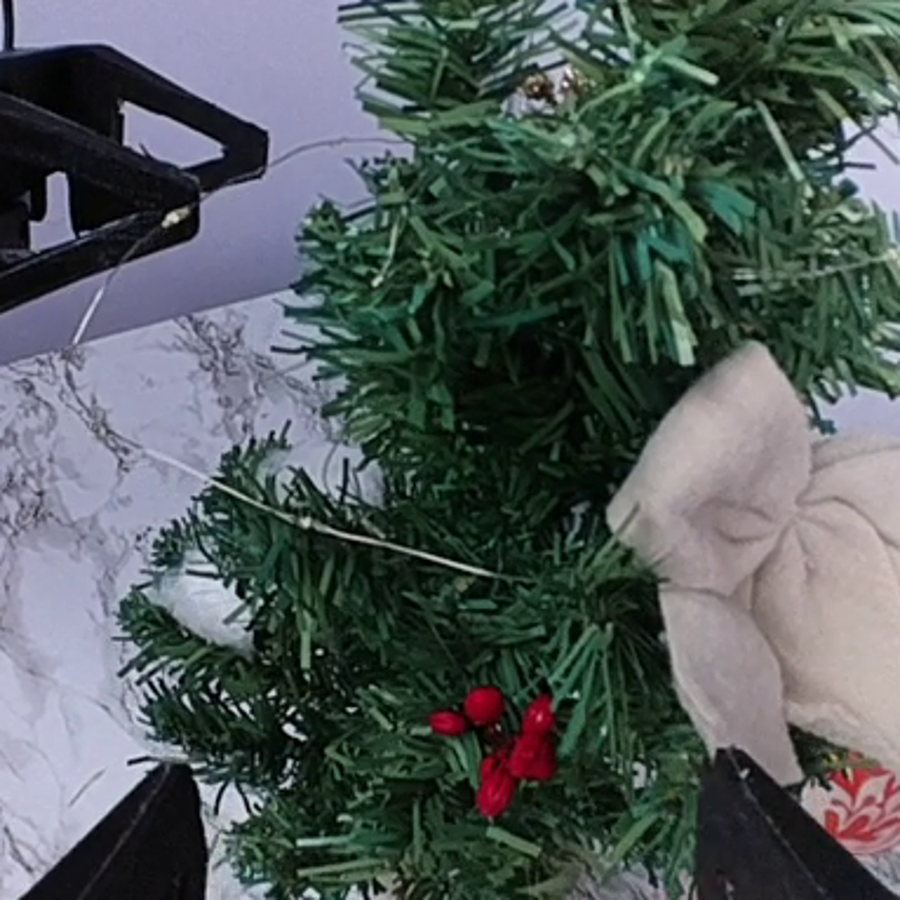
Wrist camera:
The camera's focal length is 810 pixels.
The distance separating the cream fabric ornament from the fingertips is 3.8 inches.
